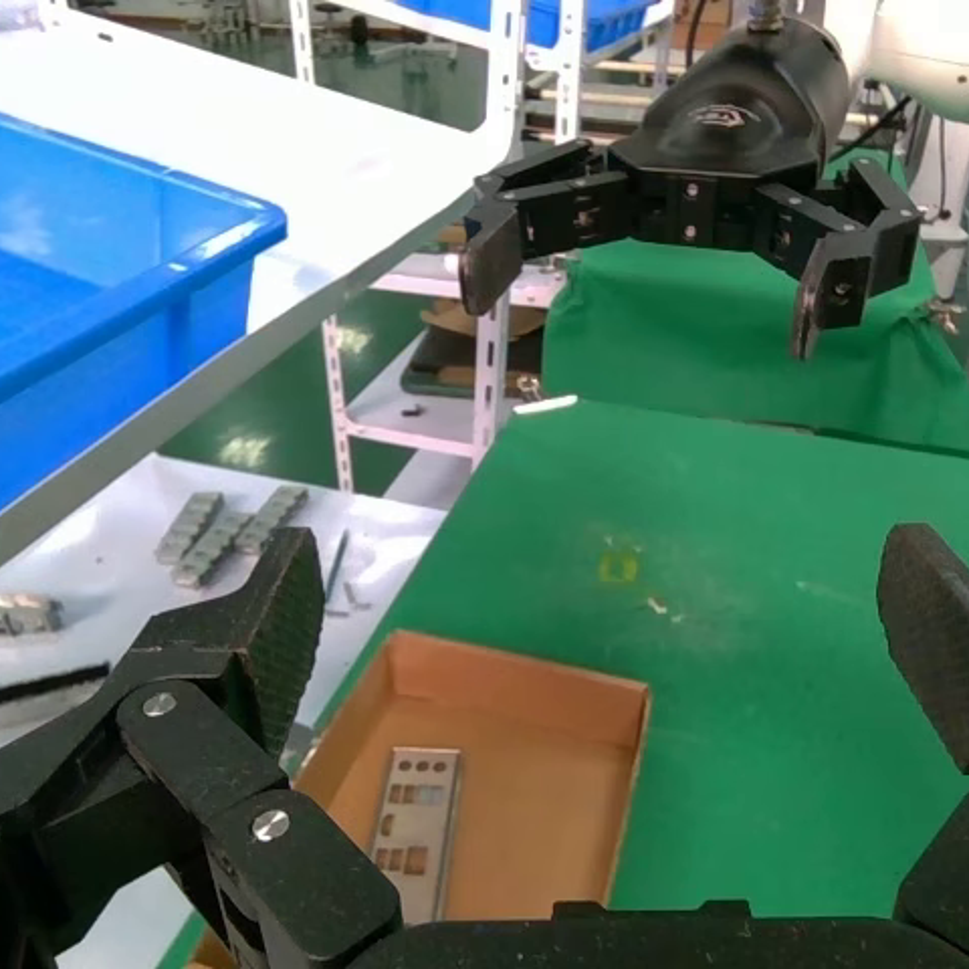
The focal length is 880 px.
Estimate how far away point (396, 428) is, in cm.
176.3
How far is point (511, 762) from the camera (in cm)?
57.0
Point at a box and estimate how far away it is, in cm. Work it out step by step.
Location: (544, 721)
Opposite edges: (446, 875), (495, 651)
Size in pixels = √((495 - 446)² + (875 - 651)²) = 229 px
Actual size ≈ 14.2 cm
Depth = focal length · actual size / size in pixels = 880 · 14.2 / 229 = 54.6 cm
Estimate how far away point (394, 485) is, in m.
2.113
